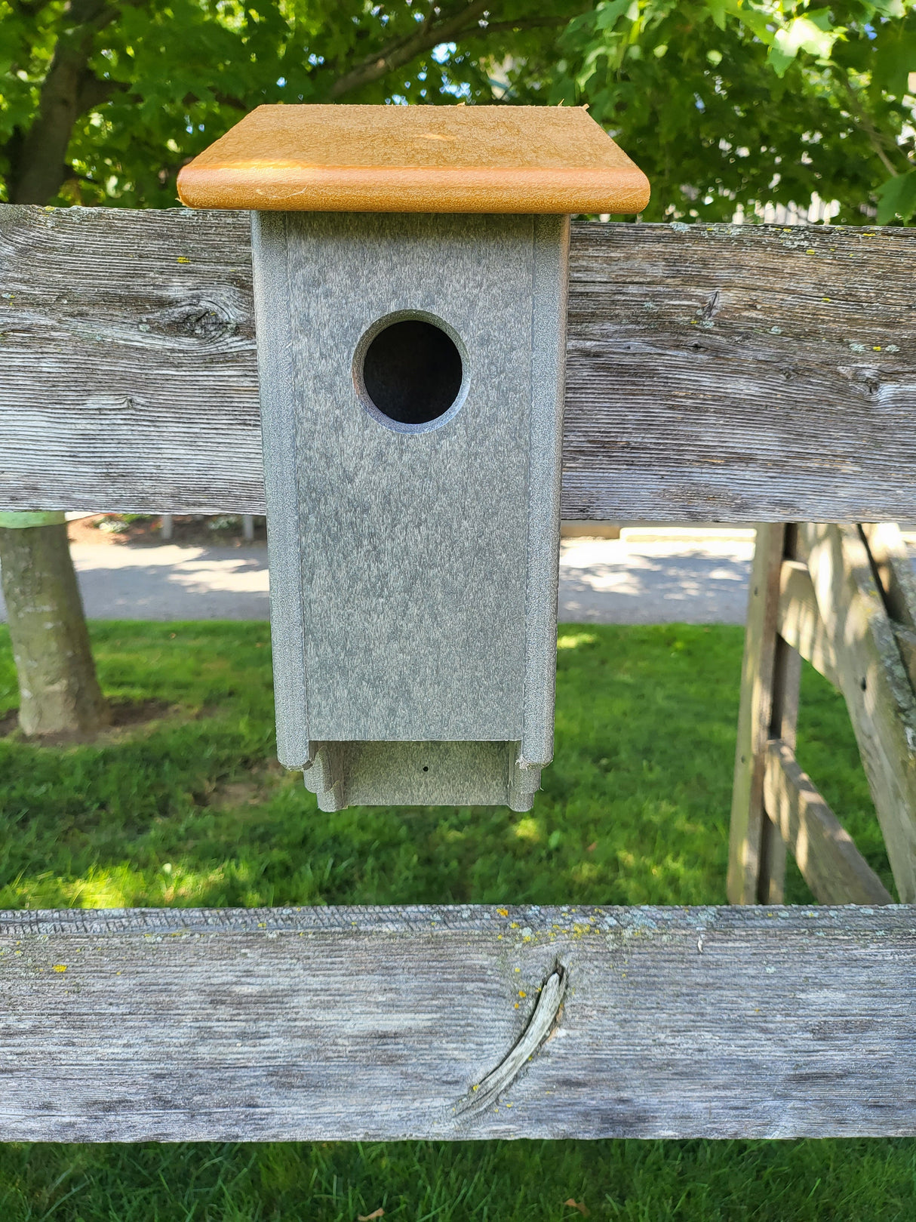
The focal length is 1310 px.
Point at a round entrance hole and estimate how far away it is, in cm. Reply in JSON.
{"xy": [412, 373], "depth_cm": 46.7}
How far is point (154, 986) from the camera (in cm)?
39.5
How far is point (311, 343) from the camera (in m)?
0.37
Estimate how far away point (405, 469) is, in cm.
37.9
